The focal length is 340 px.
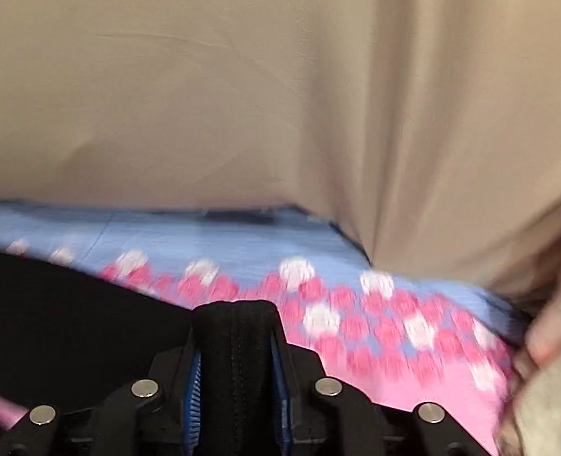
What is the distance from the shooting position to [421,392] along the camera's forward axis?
1.024 ft

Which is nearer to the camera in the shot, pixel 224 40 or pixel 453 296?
pixel 224 40

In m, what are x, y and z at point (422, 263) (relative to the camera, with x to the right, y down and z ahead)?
(0.173, 0.042, 0.388)

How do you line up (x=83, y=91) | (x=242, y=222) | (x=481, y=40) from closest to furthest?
(x=481, y=40), (x=83, y=91), (x=242, y=222)

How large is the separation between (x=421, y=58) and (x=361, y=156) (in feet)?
0.365

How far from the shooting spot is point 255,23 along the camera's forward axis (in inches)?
8.66

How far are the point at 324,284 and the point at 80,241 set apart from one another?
0.351m

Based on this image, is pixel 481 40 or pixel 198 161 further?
pixel 198 161

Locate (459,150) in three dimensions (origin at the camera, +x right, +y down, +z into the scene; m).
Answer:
(0.162, -0.069, 0.272)

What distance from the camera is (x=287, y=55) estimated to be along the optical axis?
9.52 inches

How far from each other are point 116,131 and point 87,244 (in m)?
0.230

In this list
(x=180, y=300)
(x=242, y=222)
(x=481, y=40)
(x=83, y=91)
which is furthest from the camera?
(x=242, y=222)

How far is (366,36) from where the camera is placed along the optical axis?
230mm

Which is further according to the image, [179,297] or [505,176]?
[179,297]

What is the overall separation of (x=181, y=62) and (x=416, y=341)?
0.368 meters

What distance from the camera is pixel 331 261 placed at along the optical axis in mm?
433

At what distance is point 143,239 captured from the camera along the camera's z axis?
0.447 meters

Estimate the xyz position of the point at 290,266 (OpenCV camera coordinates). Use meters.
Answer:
(0.012, 0.048, 0.425)

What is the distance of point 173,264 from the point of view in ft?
1.382

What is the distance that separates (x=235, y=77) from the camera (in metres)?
0.254

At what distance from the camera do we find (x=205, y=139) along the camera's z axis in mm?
302

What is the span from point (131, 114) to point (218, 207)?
0.162 metres

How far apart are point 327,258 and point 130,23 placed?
34.6cm
